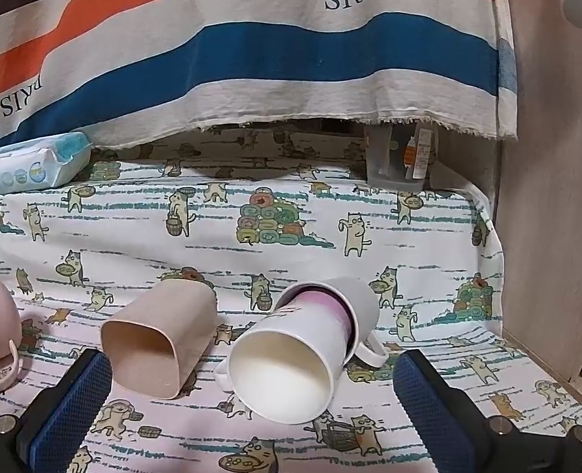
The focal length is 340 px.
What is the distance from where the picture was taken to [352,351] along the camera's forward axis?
273 mm

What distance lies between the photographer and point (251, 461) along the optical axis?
0.603 feet

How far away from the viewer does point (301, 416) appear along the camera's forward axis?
0.22 meters

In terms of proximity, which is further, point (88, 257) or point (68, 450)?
point (88, 257)

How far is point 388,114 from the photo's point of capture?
31.8 cm

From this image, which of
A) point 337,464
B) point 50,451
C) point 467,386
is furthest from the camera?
point 467,386

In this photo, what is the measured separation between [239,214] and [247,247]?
0.04 m

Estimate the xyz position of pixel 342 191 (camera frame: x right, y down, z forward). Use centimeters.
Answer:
(5.9, -5.1, 38.3)

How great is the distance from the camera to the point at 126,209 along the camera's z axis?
0.35 m

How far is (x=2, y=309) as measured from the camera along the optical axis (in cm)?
22.0

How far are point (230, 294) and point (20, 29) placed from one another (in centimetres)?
52.0

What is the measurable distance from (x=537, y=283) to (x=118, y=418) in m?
0.44

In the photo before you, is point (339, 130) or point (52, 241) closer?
point (52, 241)

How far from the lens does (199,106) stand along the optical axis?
1.072 ft

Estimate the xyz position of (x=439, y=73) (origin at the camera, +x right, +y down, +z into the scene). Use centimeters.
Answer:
(15.7, -16.7, 29.9)

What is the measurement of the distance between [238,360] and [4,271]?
376mm

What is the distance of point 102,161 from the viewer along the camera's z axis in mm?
445
